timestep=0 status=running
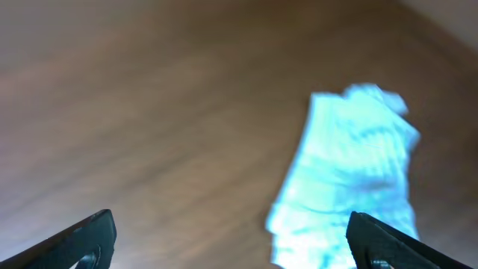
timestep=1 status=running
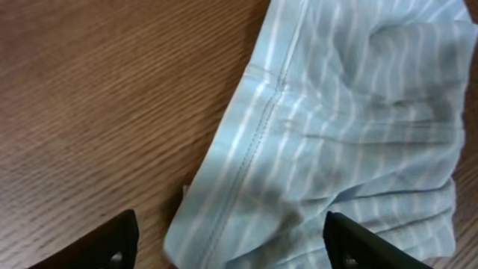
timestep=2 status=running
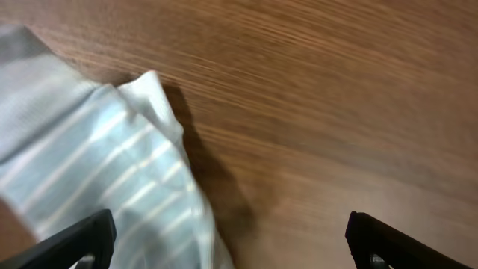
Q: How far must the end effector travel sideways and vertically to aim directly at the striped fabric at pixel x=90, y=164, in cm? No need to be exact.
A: left 7 / up 1
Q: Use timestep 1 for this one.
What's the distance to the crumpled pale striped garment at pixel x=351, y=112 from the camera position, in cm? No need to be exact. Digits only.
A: 14
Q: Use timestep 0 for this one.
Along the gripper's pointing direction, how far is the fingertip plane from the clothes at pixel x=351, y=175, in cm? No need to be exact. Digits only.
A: 17
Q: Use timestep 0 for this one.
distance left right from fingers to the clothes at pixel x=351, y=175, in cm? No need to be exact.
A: right 13
